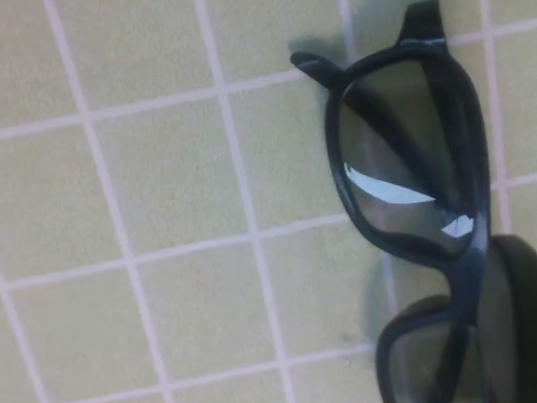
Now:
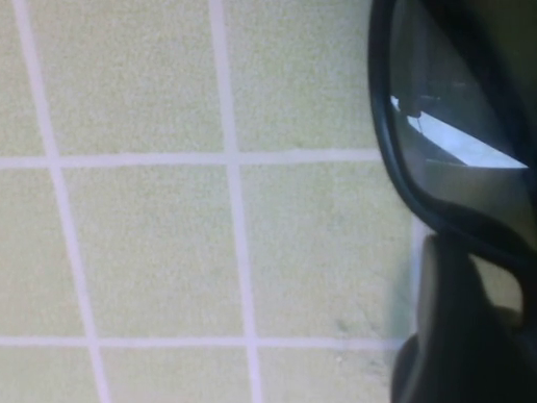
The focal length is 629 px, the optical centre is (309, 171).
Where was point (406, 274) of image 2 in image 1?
[382, 292]
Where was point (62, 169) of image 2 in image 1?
[136, 265]
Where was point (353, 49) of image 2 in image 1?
[325, 153]
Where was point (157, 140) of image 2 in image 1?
[202, 233]
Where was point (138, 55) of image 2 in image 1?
[184, 180]
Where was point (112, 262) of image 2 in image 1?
[177, 325]
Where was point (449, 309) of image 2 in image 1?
on the gripper
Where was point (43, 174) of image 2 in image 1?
[121, 271]
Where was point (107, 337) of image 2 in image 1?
[177, 381]
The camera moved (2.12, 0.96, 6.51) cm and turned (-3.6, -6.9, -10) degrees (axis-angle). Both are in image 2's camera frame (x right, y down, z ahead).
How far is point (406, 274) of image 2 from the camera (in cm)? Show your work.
In image 1: (382, 292)
Lens distortion: small
Corrected for the turn = (382, 292) rotated by (3.6, 6.9, 10) degrees = (440, 271)
Shift in x = 440 − 406 = 34 px
Pixels from centre = 440 − 309 = 131 px
Depth = (focal length × move right − pixels from centre × move ahead) ÷ shift = (629 × 2.12 − 131 × 6.51) ÷ 34 = (1333.48 − 852.81) ÷ 34 = 480.67 ÷ 34 = 14.1 cm
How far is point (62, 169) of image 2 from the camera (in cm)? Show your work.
In image 1: (136, 265)
Lens distortion: small
Corrected for the turn = (136, 265) rotated by (3.6, 6.9, 10) degrees = (206, 199)
Shift in x = 206 − 62 = 144 px
Pixels from centre = 206 − 309 = -103 px
Depth = (focal length × move right − pixels from centre × move ahead) ÷ shift = (629 × 2.12 − (-103) × 6.51) ÷ 144 = (1333.48 − (-670.53)) ÷ 144 = 2004.01 ÷ 144 = 13.9 cm
